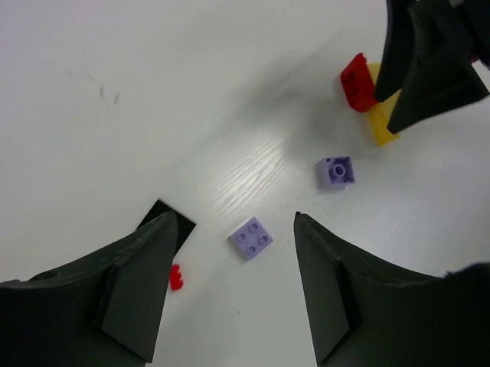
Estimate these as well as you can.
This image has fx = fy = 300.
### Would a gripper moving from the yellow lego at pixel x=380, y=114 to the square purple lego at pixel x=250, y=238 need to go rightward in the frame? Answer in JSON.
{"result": "no"}

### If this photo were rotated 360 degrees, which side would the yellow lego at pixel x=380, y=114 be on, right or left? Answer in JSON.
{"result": "right"}

